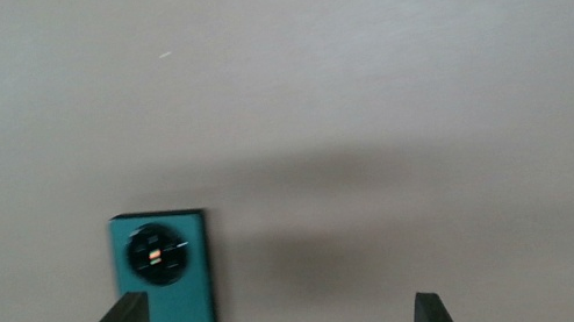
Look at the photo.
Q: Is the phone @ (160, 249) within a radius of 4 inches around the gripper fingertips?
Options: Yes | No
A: No
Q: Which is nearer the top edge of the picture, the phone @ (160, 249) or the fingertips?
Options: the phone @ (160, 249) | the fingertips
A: the phone @ (160, 249)
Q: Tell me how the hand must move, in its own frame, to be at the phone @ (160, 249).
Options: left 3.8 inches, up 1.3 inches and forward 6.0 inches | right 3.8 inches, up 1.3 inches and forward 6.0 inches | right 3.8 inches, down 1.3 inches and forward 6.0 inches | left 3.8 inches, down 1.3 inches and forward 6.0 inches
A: left 3.8 inches, down 1.3 inches and forward 6.0 inches
